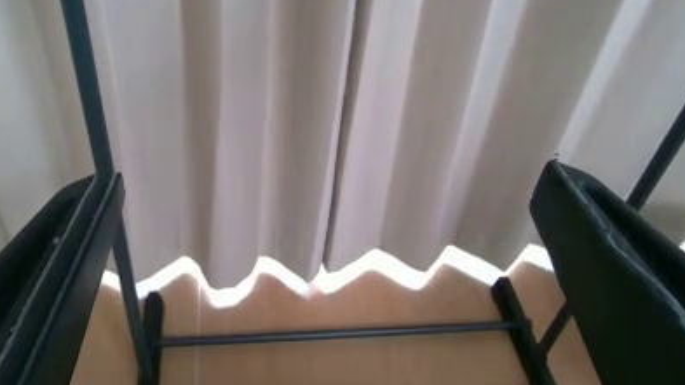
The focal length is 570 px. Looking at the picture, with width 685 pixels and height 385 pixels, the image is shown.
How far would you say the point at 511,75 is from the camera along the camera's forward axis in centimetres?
101.5

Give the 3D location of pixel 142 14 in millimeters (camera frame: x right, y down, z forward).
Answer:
(-287, -256, 805)

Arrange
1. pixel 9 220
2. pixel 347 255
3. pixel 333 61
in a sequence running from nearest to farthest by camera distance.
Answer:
1. pixel 333 61
2. pixel 9 220
3. pixel 347 255

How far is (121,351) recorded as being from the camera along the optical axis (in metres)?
1.077

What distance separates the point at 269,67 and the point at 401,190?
37.9cm

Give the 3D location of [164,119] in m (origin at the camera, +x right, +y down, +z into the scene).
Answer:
(-0.293, -0.122, 0.927)

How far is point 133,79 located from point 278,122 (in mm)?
249

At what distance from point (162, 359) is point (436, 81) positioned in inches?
28.31

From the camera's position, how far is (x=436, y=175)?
42.80 inches

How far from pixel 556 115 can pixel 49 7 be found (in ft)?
2.735

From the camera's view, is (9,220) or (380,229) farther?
(380,229)

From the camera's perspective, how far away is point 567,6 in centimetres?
92.4

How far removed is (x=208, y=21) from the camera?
0.809 metres

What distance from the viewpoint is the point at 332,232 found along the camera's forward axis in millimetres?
1130

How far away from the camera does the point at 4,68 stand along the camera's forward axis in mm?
827

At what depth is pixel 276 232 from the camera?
1151mm

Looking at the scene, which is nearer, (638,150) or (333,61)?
(333,61)

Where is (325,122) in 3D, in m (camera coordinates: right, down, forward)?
(-0.029, -0.114, 0.944)

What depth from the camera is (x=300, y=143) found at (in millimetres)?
990

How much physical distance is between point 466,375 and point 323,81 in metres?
0.637

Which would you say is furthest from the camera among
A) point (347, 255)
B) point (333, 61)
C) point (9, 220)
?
point (347, 255)

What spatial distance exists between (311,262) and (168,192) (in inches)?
12.56

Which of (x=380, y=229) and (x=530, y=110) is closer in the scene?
(x=530, y=110)
